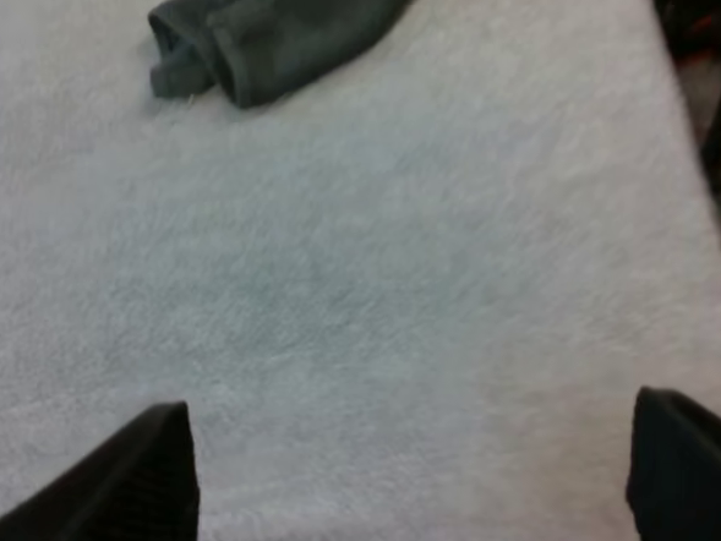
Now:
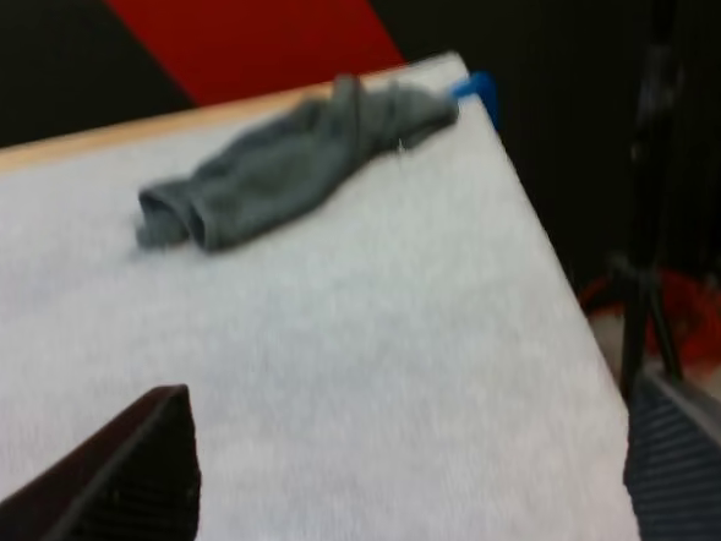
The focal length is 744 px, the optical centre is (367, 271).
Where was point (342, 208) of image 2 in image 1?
[407, 40]
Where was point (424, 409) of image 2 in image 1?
[507, 351]
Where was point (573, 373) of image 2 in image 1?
[699, 316]
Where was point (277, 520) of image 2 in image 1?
[337, 481]
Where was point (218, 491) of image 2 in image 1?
[271, 437]
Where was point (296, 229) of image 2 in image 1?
[350, 72]
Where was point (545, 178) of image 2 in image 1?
out of view
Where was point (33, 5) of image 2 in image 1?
out of view
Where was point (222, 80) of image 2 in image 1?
out of view
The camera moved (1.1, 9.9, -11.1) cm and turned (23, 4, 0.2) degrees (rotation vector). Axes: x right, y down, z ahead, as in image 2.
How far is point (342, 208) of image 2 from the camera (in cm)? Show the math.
Same point in image 1: (407, 40)
Lens distortion: small
With the camera's turn undone = (407, 40) rotated by (-23, -4, -0.2) degrees = (354, 346)
Disparity in y = 346 − 208 = 138 px
Pixels from centre = 346 − 271 = 75 px
Depth = (focal length × move down − pixels from centre × move ahead) ÷ disparity = (744 × 9.9 − 75 × (-11.1)) ÷ 138 = (7365.6 − (-832.5)) ÷ 138 = 8198.1 ÷ 138 = 59.4 cm
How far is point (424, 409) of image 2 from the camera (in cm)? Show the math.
Same point in image 1: (507, 351)
Lens distortion: small
With the camera's turn undone = (507, 351) rotated by (-23, -4, -0.2) degrees = (469, 682)
Disparity in y = 682 − 409 = 273 px
Pixels from centre = 682 − 271 = 411 px
Depth = (focal length × move down − pixels from centre × move ahead) ÷ disparity = (744 × 9.9 − 411 × (-11.1)) ÷ 273 = (7365.6 − (-4562.1)) ÷ 273 = 11927.7 ÷ 273 = 43.7 cm
